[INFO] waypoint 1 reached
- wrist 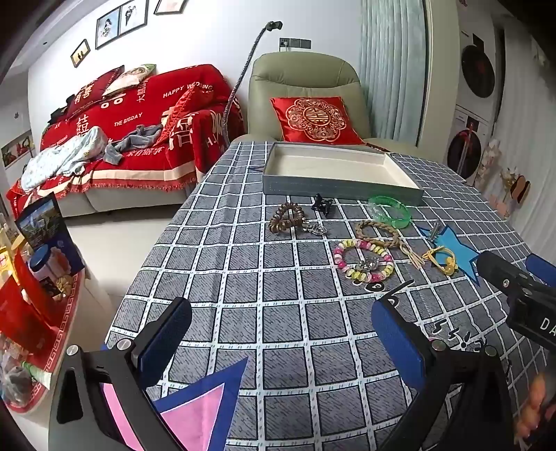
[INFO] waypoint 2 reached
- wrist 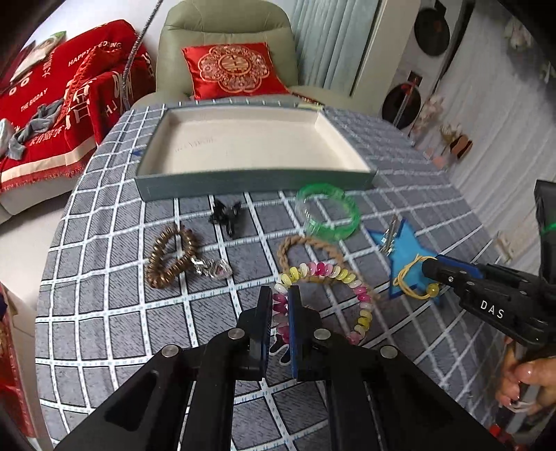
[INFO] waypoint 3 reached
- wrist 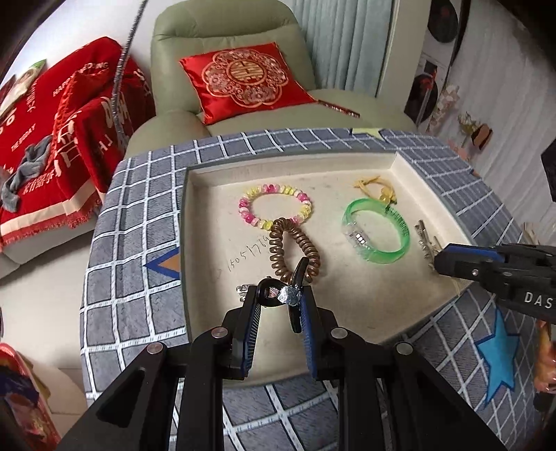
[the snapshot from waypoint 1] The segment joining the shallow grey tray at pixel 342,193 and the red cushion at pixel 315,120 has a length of 79cm.
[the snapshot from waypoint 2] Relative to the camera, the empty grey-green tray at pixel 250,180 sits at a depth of 22cm.
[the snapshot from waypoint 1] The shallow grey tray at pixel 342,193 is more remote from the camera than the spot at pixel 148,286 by 14cm.
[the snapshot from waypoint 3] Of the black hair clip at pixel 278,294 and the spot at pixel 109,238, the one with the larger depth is the spot at pixel 109,238.
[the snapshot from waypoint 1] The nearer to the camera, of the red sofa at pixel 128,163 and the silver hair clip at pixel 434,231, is the silver hair clip.
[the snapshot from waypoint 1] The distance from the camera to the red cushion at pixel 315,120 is 94cm.
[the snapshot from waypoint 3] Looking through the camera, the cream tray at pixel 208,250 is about 18cm away.
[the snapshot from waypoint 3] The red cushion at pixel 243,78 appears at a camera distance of 58cm.
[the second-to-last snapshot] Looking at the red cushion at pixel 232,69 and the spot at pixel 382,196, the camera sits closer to the spot at pixel 382,196.
